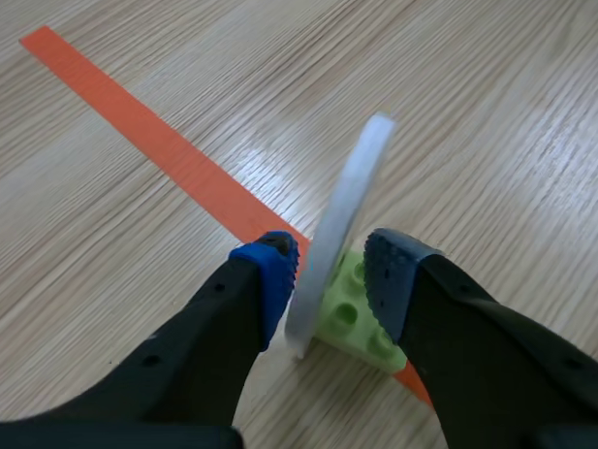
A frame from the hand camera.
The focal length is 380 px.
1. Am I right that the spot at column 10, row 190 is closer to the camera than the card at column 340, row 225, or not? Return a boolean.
False
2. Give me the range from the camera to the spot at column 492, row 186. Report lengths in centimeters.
17.5
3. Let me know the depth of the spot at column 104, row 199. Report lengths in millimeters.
190
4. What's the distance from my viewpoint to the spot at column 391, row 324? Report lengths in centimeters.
12.6
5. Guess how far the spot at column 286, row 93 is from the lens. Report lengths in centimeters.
20.9
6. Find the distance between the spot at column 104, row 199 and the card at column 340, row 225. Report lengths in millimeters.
141
